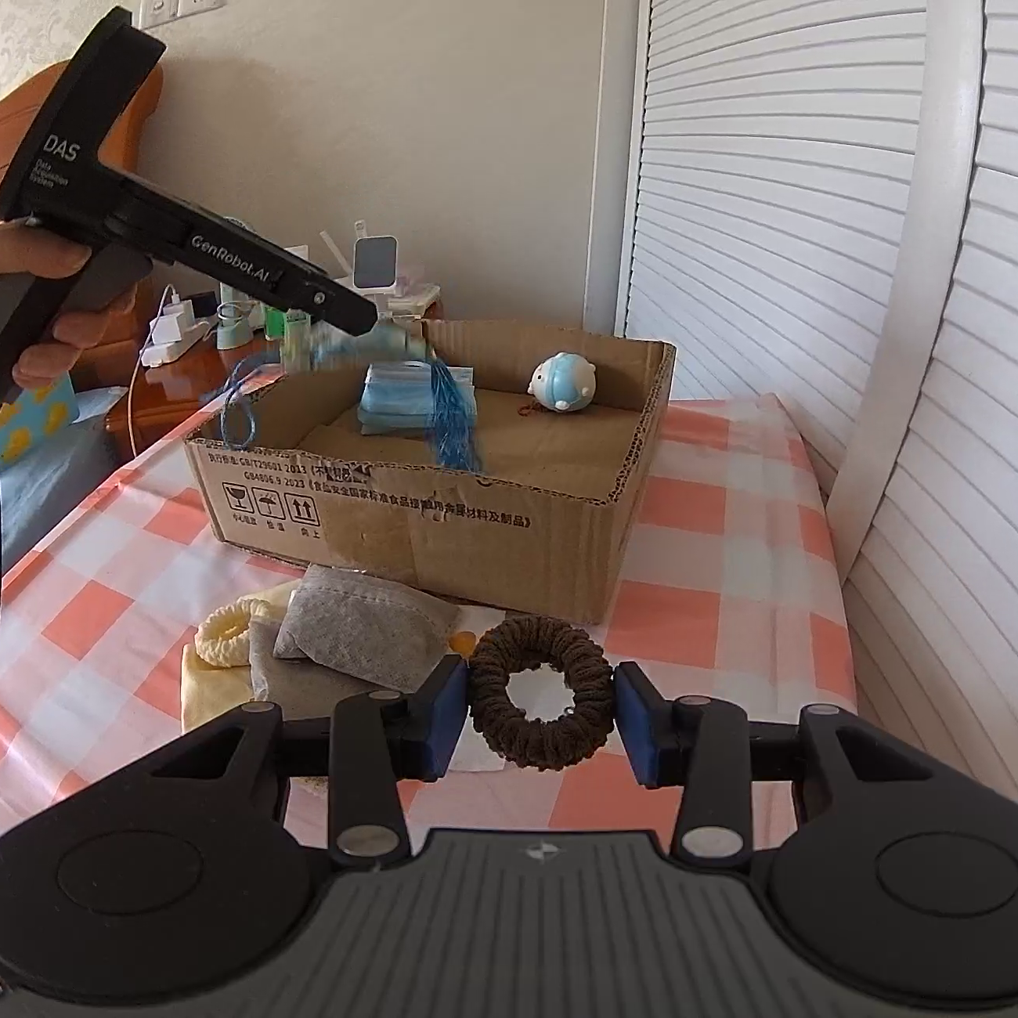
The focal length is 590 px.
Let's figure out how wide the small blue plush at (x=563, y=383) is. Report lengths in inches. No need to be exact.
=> 2in
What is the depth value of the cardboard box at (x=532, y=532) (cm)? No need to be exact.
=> 26cm
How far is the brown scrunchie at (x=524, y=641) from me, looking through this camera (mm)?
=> 145mm
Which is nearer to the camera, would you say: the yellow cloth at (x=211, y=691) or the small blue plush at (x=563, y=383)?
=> the yellow cloth
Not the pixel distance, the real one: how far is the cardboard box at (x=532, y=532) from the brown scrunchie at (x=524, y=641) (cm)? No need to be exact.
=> 12cm
